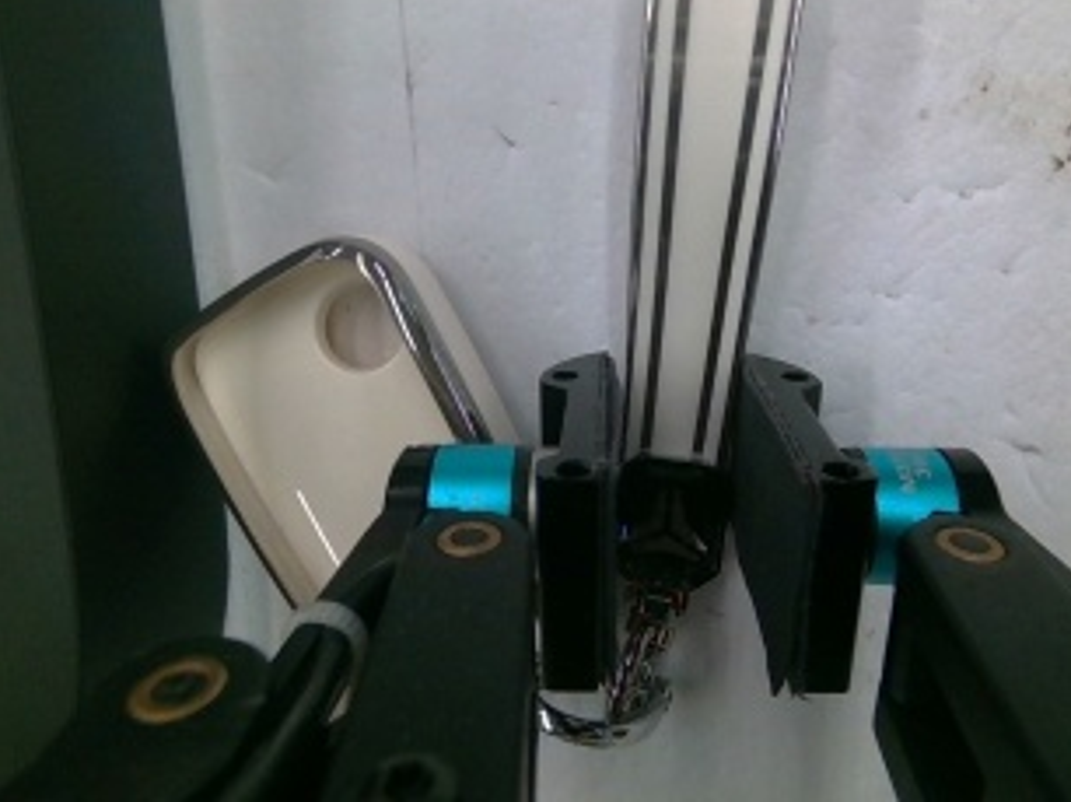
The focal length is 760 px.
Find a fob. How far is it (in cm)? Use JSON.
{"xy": [698, 218], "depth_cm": 8.0}
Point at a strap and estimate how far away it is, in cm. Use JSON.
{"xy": [708, 173], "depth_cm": 7.8}
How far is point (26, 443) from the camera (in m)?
0.096
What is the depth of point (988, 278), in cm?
10.2
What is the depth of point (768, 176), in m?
0.079
